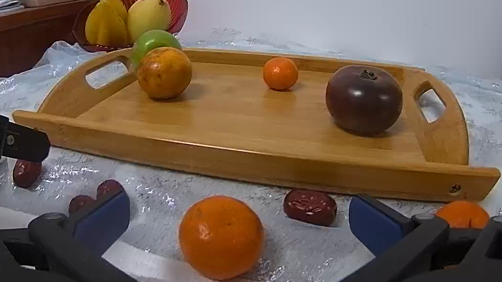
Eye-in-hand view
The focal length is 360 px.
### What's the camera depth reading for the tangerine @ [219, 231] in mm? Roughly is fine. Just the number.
153

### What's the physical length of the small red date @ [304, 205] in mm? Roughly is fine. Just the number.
30

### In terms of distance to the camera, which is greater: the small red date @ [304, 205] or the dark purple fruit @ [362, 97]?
dark purple fruit

